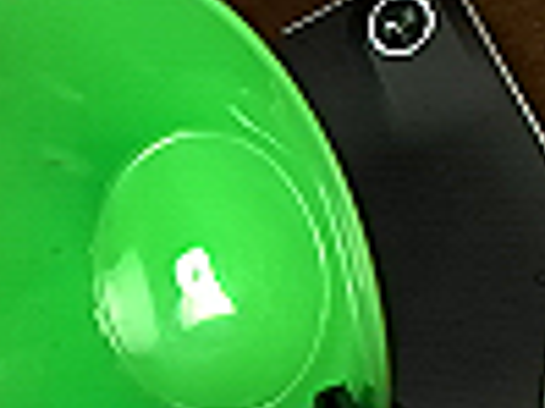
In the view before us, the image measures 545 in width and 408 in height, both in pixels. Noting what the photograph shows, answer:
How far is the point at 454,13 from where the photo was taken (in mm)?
425

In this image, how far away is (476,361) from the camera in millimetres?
402

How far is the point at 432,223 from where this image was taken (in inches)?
16.48

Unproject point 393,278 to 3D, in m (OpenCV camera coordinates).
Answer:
(0.104, 0.064, 0.429)

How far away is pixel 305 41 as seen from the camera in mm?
466

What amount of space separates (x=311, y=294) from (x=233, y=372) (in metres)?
0.04

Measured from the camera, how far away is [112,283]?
20.0cm

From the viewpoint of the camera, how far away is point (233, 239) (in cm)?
17.5

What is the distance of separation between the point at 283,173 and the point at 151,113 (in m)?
0.05

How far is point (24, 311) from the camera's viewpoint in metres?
0.19

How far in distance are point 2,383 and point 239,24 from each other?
0.16 metres

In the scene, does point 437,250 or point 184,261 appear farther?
point 437,250

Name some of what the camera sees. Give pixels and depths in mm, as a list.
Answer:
- bright green bowl [145,223]: 191 mm

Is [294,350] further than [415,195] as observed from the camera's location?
No

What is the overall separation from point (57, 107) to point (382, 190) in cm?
31.0

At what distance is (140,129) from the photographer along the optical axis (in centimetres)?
18.3

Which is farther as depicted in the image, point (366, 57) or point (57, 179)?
point (366, 57)

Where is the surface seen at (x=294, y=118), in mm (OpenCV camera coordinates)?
(5, -21, 120)
